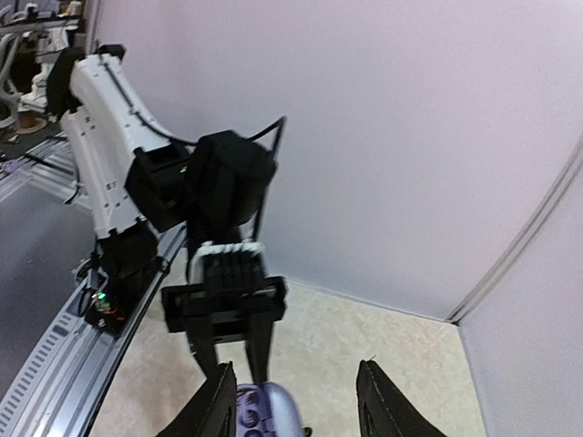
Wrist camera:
camera to point [195, 346] distance pls
Give it in inches.
7.8
From the camera, how far is point [299, 353], in inches?
20.4
Tell me how far into the scene point [193, 306] sits, measured from the camera. Give it in inches.
8.4
Say which is more distant from the camera: point [354, 303] or point [125, 207].
point [354, 303]
What depth would a depth sensor at the camera report for point [44, 69], in inches?
31.1
